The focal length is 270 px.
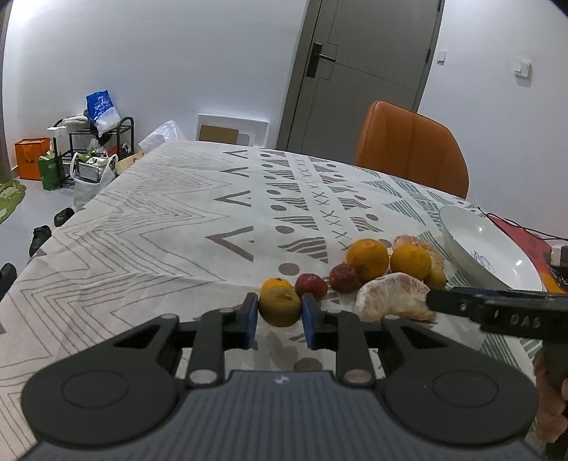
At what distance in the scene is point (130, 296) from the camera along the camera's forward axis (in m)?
0.165

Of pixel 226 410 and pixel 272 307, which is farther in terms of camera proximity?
pixel 272 307

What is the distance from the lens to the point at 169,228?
9.21 inches

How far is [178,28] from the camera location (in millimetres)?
1146

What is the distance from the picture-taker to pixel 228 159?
1.351 ft

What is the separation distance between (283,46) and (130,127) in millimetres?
1105

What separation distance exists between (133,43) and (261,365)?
1.907 m

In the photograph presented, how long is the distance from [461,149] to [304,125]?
974mm

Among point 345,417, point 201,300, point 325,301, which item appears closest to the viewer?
point 345,417

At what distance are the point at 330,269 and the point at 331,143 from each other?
1589 mm

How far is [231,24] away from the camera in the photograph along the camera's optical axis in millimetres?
1176

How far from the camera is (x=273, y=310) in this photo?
0.445ft

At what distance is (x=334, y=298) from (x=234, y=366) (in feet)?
0.335

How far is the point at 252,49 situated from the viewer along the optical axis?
1289mm

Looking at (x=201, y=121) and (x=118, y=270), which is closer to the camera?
(x=118, y=270)

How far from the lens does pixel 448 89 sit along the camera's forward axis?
1169 mm

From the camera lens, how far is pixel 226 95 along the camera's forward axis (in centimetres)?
144.8

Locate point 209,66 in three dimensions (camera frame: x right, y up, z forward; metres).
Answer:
(-0.437, 1.043, 1.328)

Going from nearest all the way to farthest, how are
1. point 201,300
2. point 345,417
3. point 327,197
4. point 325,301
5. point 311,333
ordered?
1. point 345,417
2. point 311,333
3. point 201,300
4. point 325,301
5. point 327,197

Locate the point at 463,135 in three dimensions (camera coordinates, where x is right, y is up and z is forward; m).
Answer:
(0.974, 0.543, 1.088)

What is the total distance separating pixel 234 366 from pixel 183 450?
0.118m

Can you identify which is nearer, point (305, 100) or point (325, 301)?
point (325, 301)

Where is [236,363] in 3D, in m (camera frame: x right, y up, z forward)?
(-0.027, -0.078, 0.147)
